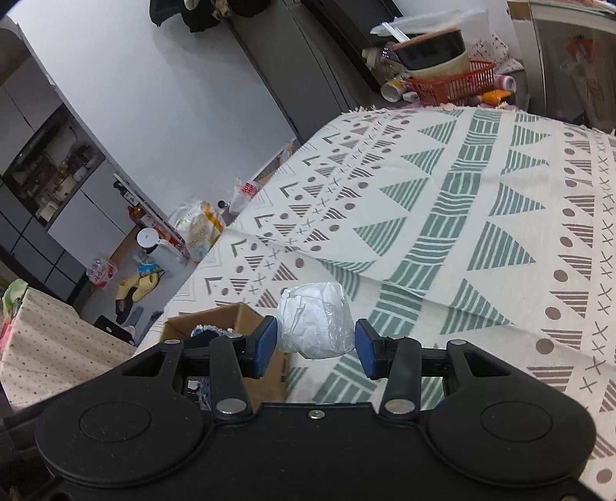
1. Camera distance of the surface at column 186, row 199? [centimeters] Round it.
123 centimeters
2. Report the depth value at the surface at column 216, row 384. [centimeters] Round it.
6 centimeters
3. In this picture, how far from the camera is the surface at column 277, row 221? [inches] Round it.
20 inches
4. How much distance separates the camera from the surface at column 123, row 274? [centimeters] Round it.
184 centimeters
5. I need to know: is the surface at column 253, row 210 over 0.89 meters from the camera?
no
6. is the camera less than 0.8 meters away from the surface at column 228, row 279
yes
